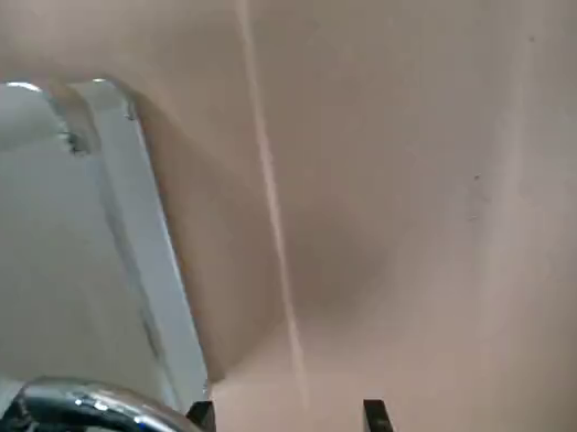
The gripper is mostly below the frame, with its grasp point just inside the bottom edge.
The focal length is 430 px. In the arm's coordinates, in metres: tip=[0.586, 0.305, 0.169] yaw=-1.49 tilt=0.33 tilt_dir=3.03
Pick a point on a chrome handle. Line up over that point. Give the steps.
Chrome handle: at (68, 402)
Going straight down, the gripper lands at: (317, 244)
Error right in the picture ≈ -0.049 m
Error up in the picture ≈ 0.041 m (measured parallel to the ground, though from here the point appears below the landing spot)
Picture right, in the arm's axes = (cos(yaw), sin(yaw)) = (cos(-1.49), sin(-1.49)) = (0.081, -0.997)
Picture up, in the arm's axes = (-sin(yaw), cos(yaw)) = (0.997, 0.081)
Move = error right * picture right + error up * picture up = -0.049 * (0.081, -0.997) + 0.041 * (0.997, 0.081) = (0.037, 0.052) m
Target = tip + move = (0.586, 0.305) + (0.037, 0.052) = (0.623, 0.357) m
Length of the move = sqrt(0.037^2 + 0.052^2) = 0.064 m
Lined up to begin with (within 0.02 m)? 0.064 >= 0.02, so no
